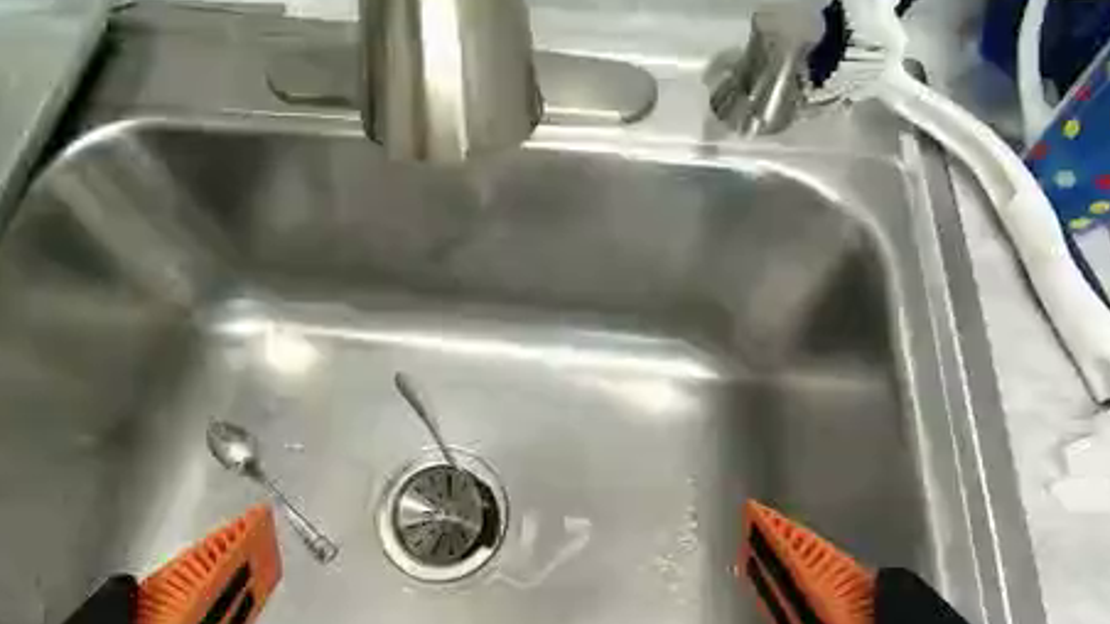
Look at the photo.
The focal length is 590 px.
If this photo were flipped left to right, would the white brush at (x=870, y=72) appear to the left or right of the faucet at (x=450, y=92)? left
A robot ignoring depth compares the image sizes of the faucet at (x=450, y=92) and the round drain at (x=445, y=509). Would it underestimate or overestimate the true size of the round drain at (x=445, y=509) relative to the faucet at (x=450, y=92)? underestimate
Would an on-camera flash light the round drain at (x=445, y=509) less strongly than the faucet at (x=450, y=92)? yes
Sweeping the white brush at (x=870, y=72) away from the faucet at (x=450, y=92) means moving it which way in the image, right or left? right
